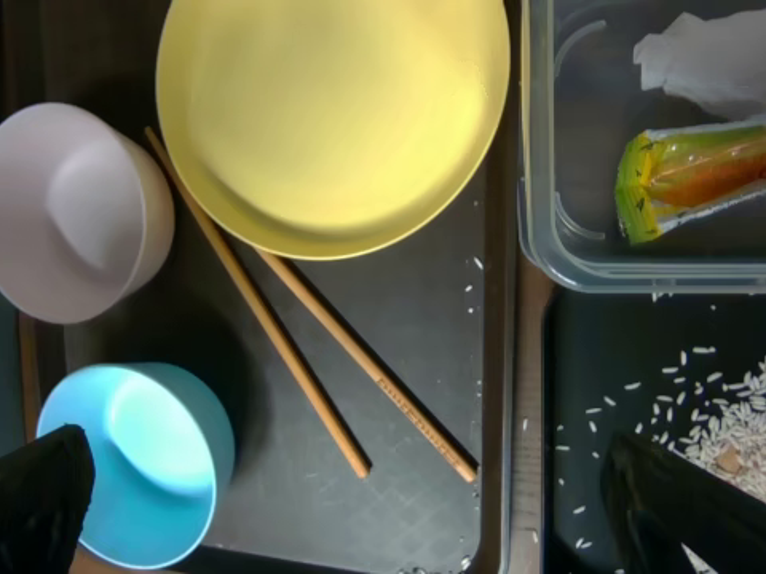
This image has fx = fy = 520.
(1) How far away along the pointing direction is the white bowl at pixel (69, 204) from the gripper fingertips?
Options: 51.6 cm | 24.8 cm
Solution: 24.8 cm
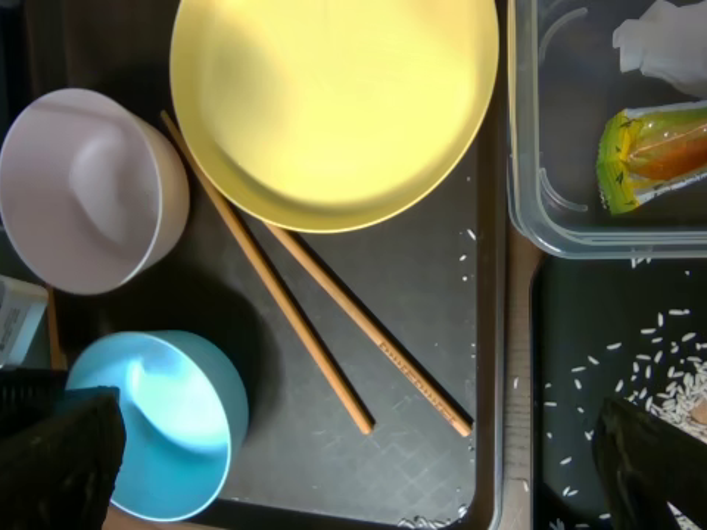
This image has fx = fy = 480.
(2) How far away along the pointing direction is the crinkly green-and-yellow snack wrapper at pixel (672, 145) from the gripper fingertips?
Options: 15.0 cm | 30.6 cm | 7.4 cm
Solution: 15.0 cm
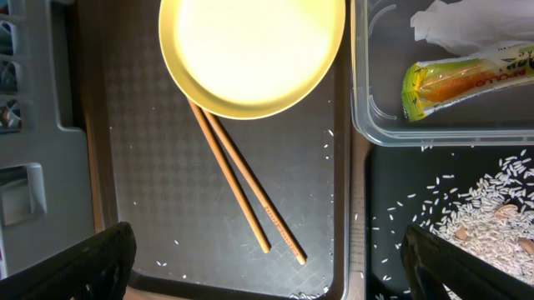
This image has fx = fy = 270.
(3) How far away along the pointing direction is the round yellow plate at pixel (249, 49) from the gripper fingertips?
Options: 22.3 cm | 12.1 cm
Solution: 22.3 cm
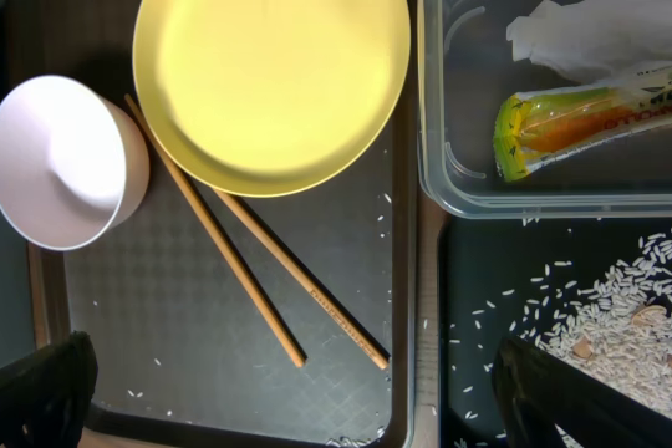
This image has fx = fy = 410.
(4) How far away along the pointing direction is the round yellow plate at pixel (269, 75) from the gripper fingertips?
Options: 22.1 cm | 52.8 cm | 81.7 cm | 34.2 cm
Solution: 22.1 cm
